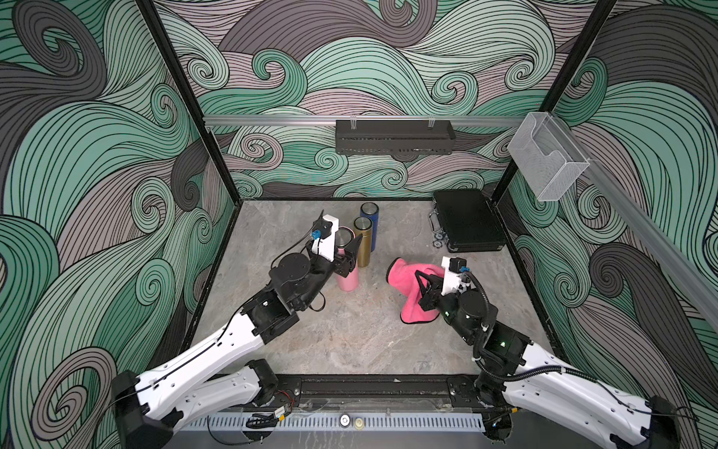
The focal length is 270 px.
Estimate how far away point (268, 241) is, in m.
1.096
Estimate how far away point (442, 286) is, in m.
0.634
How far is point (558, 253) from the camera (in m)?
0.907
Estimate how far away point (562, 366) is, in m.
0.496
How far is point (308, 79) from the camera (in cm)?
88.4
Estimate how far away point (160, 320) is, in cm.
79.4
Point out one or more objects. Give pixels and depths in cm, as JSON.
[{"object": "blue thermos", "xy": [370, 210], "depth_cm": 90.2}, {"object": "metal rings on case", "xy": [441, 239], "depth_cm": 109.2}]
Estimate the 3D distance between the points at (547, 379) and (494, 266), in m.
0.566
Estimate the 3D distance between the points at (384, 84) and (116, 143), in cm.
75.7
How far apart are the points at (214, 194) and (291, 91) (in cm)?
51.5
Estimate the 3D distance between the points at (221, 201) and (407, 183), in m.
0.812
